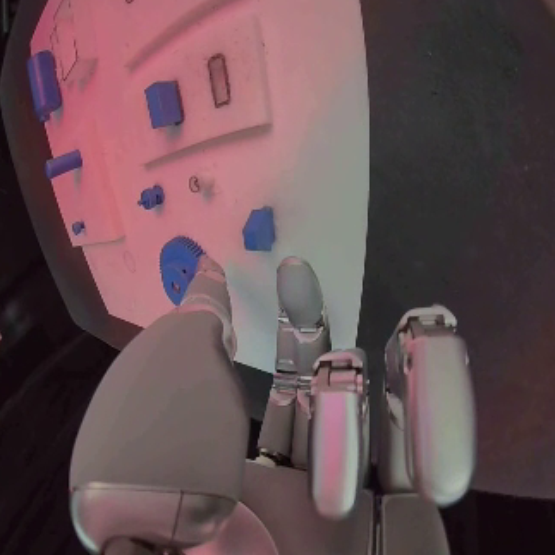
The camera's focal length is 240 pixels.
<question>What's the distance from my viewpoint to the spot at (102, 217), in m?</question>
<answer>0.201</answer>
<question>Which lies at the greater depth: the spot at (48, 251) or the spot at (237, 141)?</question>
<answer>spot at (48, 251)</answer>
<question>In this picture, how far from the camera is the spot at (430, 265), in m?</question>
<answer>0.117</answer>
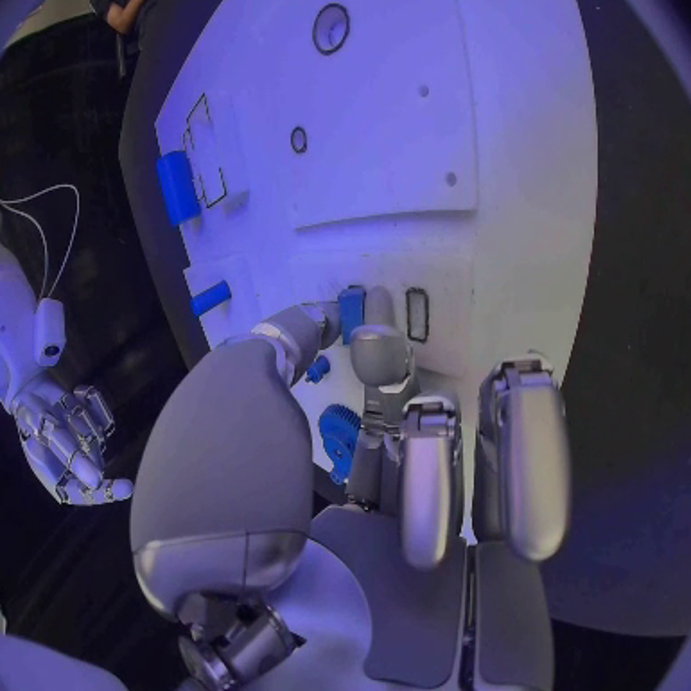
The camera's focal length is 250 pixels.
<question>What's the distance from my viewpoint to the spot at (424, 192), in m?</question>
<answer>0.094</answer>
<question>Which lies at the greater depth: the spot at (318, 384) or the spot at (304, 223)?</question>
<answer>spot at (318, 384)</answer>
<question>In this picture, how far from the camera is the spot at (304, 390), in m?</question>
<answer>0.228</answer>
